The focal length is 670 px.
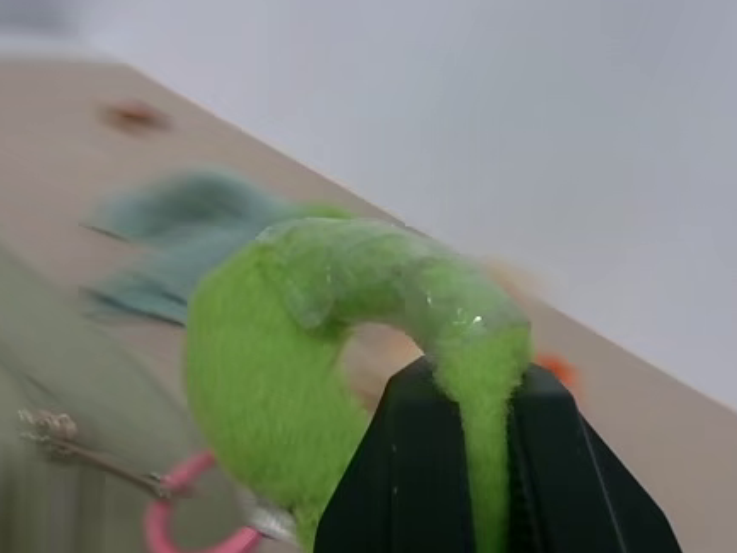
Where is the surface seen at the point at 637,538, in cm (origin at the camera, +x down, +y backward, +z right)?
(2.5, -6.1, 2.5)

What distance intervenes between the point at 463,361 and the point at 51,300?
0.39 m

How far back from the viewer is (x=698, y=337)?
1.787ft

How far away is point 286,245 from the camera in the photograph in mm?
120

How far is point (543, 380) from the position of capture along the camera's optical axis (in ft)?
0.26

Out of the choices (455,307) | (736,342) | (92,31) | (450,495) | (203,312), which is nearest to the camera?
(450,495)

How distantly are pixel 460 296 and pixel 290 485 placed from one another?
1.55 inches

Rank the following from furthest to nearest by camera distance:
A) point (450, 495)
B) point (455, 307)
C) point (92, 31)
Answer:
point (92, 31) > point (455, 307) > point (450, 495)

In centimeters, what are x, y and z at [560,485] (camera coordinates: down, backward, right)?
(2.0, -6.3, 1.9)

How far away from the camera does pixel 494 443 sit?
0.07 metres

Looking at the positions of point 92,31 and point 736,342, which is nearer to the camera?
point 736,342

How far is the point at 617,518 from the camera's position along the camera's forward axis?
0.06 metres

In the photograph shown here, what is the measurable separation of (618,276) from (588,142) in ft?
0.39

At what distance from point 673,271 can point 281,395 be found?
513 millimetres

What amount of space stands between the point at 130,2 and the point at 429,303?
90.4 centimetres

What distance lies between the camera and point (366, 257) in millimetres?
107

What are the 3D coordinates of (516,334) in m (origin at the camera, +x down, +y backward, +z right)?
(0.007, -0.084, 0.019)

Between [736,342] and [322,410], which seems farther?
[736,342]

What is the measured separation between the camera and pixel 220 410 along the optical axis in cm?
11.2

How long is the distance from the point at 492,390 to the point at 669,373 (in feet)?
1.79

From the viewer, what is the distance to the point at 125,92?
2.789 feet

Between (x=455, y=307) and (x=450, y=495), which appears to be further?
(x=455, y=307)

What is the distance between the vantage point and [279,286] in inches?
4.64
